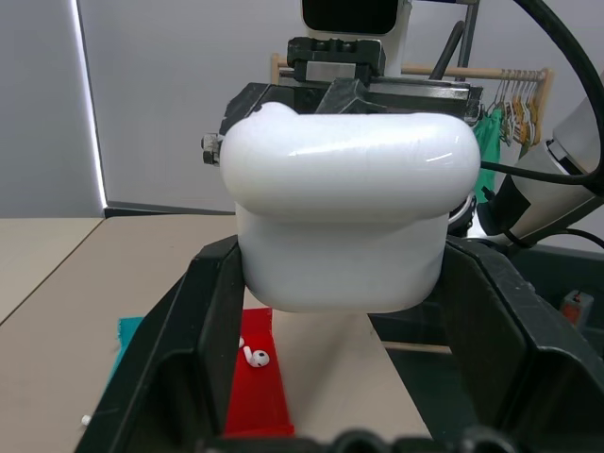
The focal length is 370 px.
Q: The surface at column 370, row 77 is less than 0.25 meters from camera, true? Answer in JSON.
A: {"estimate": true}
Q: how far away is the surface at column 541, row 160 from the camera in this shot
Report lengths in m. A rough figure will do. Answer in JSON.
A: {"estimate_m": 0.29}
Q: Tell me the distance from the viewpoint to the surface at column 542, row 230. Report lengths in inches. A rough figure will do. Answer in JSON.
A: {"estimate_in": 12}
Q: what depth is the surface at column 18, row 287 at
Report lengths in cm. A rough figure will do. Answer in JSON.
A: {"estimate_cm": 47}
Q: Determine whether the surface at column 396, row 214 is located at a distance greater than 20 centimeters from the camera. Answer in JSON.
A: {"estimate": false}
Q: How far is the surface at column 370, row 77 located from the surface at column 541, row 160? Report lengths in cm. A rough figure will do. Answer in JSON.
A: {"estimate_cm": 22}
